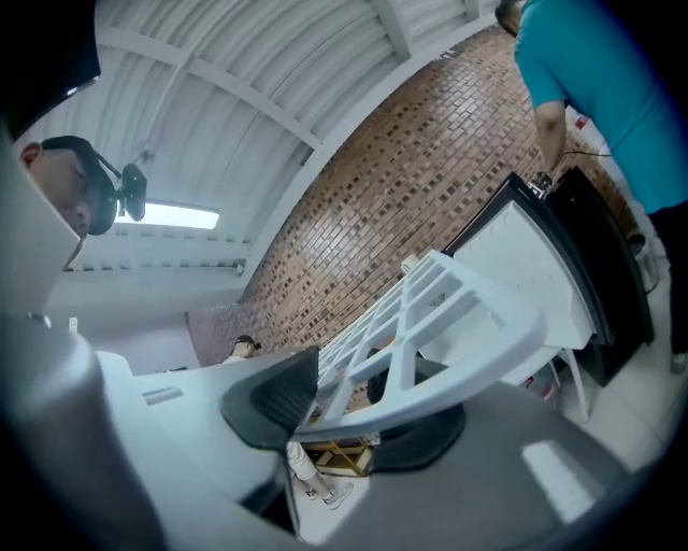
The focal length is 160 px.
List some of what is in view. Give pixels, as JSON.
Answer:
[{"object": "shelf", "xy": [441, 334]}]

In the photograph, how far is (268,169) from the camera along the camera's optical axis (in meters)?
1.505

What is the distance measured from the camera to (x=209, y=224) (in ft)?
3.658

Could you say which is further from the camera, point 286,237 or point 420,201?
point 286,237

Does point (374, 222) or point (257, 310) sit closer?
point (374, 222)

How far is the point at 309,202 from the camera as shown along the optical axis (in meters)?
1.470

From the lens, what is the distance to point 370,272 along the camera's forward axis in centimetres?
117.2

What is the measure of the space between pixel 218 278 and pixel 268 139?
5.940 ft

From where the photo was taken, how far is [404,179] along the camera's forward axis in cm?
102.9

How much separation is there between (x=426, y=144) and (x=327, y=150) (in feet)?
3.008

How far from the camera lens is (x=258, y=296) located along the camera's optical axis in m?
1.892

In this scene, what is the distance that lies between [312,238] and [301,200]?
43.6 centimetres

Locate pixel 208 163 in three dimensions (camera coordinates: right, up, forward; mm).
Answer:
(-1229, 975, 1043)

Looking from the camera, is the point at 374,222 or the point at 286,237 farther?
the point at 286,237

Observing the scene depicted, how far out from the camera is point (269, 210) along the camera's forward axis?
74.69 inches

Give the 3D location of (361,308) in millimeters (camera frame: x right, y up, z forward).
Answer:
(134, -284, 1205)

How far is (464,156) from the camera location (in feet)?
2.650

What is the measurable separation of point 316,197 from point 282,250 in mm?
656
